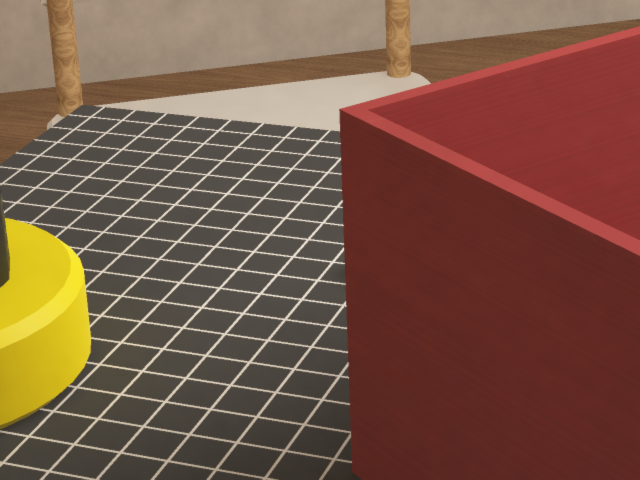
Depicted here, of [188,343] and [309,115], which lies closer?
[188,343]

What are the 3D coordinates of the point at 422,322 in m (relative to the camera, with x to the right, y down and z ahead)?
(0.028, 0.023, 0.480)

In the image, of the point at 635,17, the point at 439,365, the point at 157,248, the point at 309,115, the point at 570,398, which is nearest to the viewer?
the point at 570,398

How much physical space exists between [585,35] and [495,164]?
10.111 feet

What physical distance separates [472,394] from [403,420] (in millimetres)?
40

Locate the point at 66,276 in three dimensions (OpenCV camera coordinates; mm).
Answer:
(-86, 12, 591)

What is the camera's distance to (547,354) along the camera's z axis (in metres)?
0.435

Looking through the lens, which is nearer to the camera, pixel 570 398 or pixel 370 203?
pixel 570 398

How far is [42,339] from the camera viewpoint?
0.567m

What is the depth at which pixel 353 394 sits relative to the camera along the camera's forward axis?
524 millimetres

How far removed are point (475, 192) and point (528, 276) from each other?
0.026m

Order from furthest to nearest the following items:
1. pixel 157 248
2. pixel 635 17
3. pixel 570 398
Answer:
1. pixel 635 17
2. pixel 157 248
3. pixel 570 398

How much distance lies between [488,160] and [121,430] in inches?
5.95

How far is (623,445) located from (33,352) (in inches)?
8.74

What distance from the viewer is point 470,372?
0.466 metres

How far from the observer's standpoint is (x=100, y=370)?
1.976 feet

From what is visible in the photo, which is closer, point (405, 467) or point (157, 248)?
point (405, 467)

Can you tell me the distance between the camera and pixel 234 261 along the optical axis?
2.222 ft

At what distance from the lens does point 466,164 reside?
1.466ft

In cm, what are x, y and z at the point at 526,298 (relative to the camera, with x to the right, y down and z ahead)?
(5.2, 1.5, 43.6)

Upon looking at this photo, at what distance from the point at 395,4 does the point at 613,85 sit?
4.732 feet

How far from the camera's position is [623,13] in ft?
11.835

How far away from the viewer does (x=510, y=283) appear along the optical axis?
44.0 centimetres
